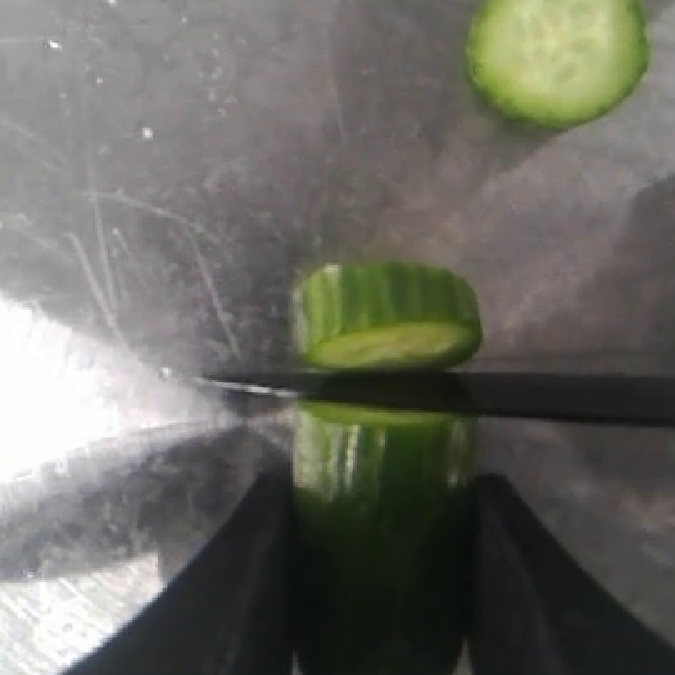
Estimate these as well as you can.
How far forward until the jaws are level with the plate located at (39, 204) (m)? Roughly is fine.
0.01 m
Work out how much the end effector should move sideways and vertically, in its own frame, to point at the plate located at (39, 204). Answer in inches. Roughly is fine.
2 in to the left and 2 in up
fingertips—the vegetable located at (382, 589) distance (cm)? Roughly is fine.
2 cm
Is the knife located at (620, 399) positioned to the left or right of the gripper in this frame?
right
